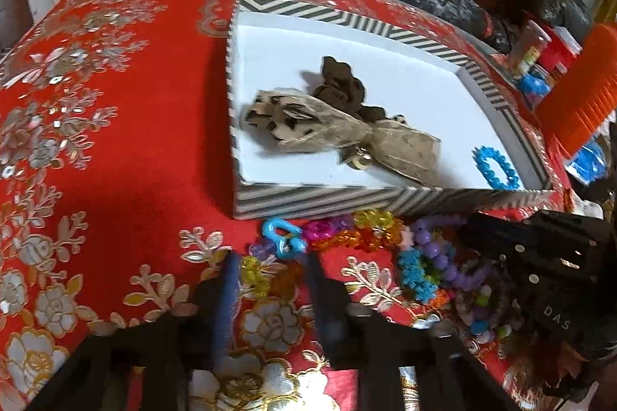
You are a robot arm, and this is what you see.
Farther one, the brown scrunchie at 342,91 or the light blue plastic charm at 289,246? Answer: the brown scrunchie
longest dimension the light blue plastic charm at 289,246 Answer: 0.022 m
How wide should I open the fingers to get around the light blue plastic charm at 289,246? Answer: 0.015 m
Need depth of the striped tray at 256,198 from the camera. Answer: 0.119 m
